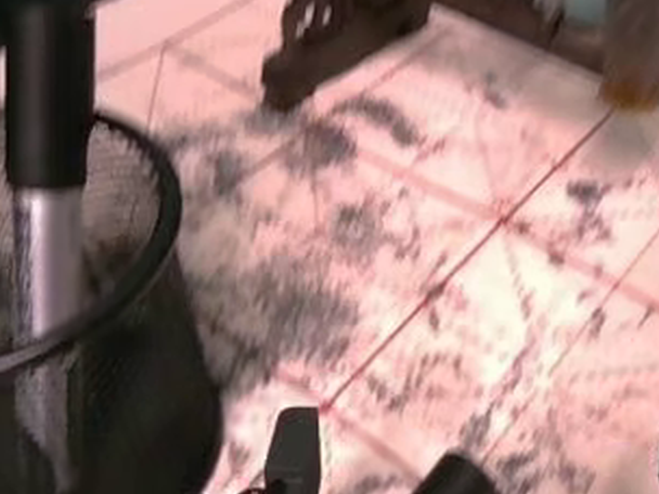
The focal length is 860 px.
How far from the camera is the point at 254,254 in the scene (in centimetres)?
32.5

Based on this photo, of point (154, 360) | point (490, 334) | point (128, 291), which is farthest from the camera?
point (490, 334)

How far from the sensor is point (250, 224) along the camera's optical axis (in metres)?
0.336

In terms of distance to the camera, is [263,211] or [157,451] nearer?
[157,451]

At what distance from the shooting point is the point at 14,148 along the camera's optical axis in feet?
0.715

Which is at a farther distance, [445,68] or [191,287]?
[445,68]

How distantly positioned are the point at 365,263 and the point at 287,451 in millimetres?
165

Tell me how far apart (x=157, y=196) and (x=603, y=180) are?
197 millimetres

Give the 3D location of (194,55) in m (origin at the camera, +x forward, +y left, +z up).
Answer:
(0.415, 0.064, 0.092)

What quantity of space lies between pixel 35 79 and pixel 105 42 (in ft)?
0.748

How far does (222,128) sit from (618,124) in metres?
0.174

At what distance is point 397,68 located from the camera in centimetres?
39.9

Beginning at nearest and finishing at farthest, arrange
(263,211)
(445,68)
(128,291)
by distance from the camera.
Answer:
(128,291)
(263,211)
(445,68)

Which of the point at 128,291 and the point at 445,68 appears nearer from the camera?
the point at 128,291

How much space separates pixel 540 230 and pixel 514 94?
87mm

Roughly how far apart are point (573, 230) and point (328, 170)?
0.103m

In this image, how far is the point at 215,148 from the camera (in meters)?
0.368

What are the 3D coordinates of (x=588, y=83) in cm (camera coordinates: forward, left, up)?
(38.1, -12.0, 7.6)

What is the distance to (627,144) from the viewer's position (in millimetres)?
352

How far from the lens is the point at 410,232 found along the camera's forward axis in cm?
32.6

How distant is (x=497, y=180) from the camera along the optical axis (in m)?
0.341

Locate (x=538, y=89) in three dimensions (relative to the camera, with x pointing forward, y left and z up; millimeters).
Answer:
(380, -96, 72)

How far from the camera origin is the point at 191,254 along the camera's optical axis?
32.7 cm
